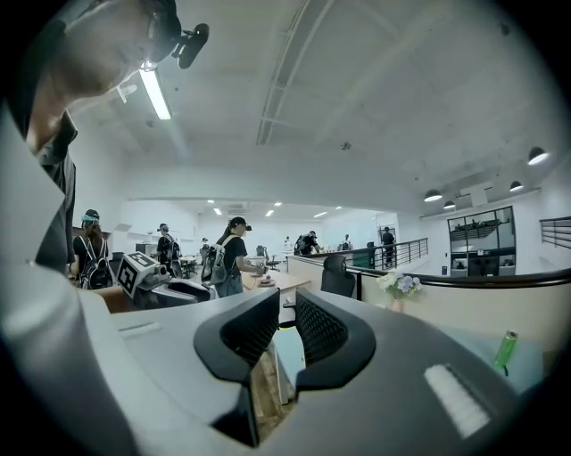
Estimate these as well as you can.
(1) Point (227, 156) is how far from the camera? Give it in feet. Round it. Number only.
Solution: 8
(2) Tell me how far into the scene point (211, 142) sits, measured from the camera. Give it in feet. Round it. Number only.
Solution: 7
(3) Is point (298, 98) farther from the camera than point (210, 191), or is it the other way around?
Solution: point (210, 191)
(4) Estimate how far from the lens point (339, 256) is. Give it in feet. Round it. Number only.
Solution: 4
